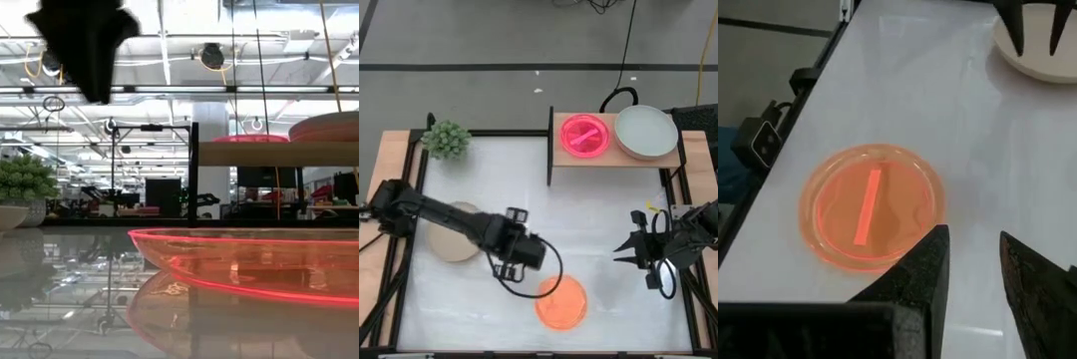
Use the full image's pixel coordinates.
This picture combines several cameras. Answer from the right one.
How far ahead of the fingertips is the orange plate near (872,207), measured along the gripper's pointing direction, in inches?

9.0

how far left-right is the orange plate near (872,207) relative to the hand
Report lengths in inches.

left: 3.4

